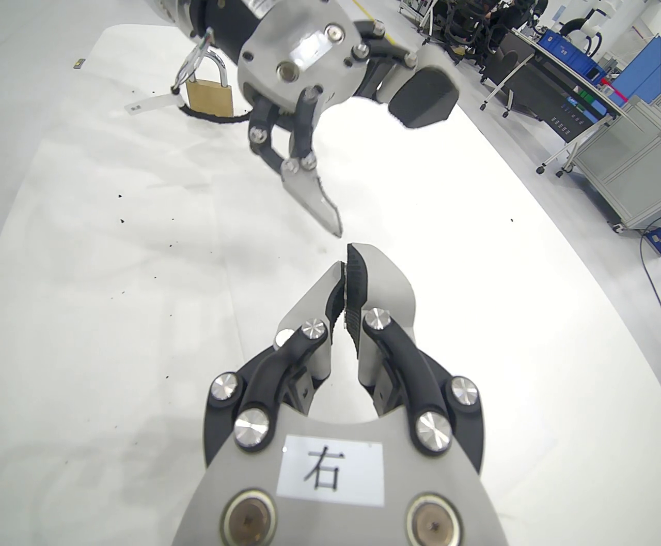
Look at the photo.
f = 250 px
**Along the viewing direction, how far away is point column 279, row 237?**
21.2cm

**What's the distance from my viewpoint to point column 168, row 179?**
21.9cm

**Depth estimate for point column 74, row 337, please.**
14.1cm

**Could you estimate how far point column 419, row 59 is from the camera?**
14.9cm

**How far away does point column 161, row 352 sit from the point where this was shot?**
14.8cm

**Please compare point column 521, row 14 and point column 295, row 269 and say which is nearer to the camera.**
Point column 295, row 269

**Point column 74, row 337 and point column 521, row 14: distance?**
547.4cm

